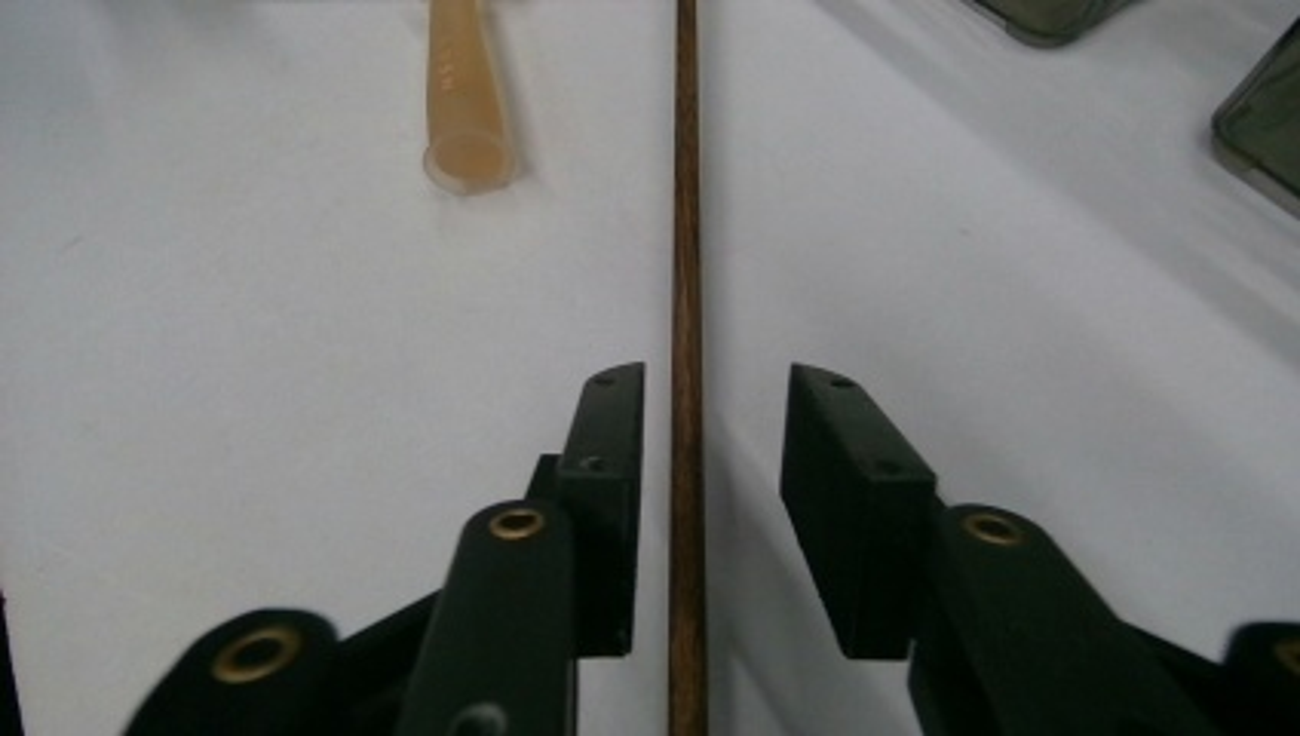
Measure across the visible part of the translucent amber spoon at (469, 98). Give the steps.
True size ~ 1.8 cm
Edge pixels: (427, 98), (504, 98)
Size in the image = 504 - 427 = 77 px
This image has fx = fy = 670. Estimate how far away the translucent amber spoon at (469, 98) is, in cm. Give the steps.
Distance from the camera = focal length * true size / size in the image = 670 * 1.8 / 77 = 15.7 cm
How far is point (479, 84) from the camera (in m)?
0.162
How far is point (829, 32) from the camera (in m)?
0.178
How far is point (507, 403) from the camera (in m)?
0.140
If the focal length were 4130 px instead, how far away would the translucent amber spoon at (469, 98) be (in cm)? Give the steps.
Distance from the camera = focal length * true size / size in the image = 4130 * 1.8 / 77 = 96.5 cm
